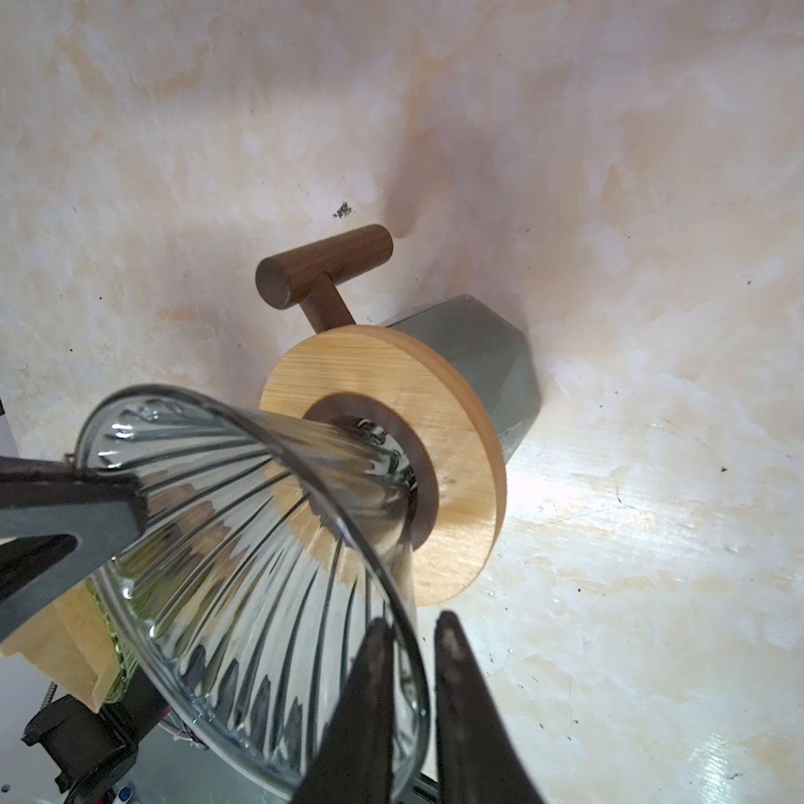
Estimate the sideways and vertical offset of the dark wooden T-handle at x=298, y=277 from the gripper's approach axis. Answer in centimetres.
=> 4.2cm to the left, 4.3cm up
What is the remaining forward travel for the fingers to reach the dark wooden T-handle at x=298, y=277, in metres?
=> 0.111m
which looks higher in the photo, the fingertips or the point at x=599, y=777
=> the fingertips
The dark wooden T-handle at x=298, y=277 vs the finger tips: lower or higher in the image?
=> higher
